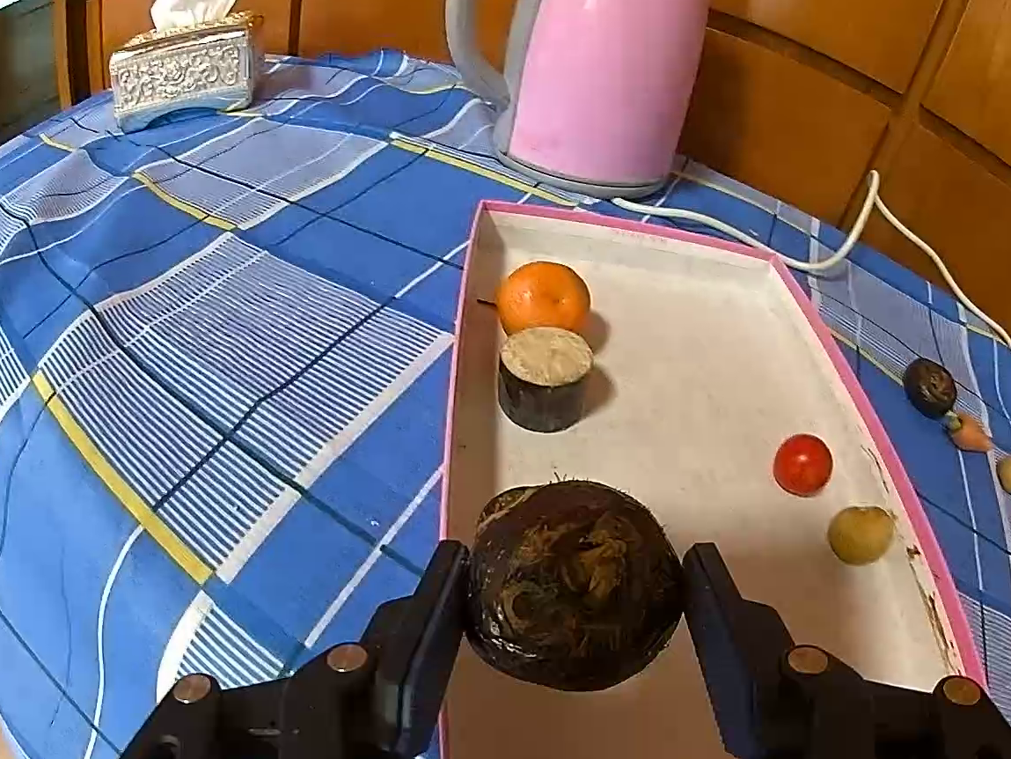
Query: Of the orange at x=537, y=291 and the large dark round fruit at x=576, y=574, which one is farther from the camera? Reply in plain English.
Result: Between the orange at x=537, y=291 and the large dark round fruit at x=576, y=574, the one that lies farther from the camera is the orange.
Query: For this image, determine the depth of the tissue box at x=209, y=62. Reply in plain English.
Result: Looking through the camera, the tissue box at x=209, y=62 is about 37.0 cm away.
Query: Teleop here, how wide is the orange at x=537, y=291 so I can set the jaws? Reply in plain English.
Result: The physical width of the orange at x=537, y=291 comes out to 4.0 cm.
Query: Need depth of the blue cloth at x=185, y=335 from the camera. Reply in plain English.
Result: Relative to the camera, the blue cloth at x=185, y=335 sits at a depth of 20.8 cm.
Query: how far is the orange at x=537, y=291 from the blue cloth at x=185, y=335 in real life
Reply in plain English.
Result: Between the blue cloth at x=185, y=335 and the orange at x=537, y=291, the distance is 17.2 cm.
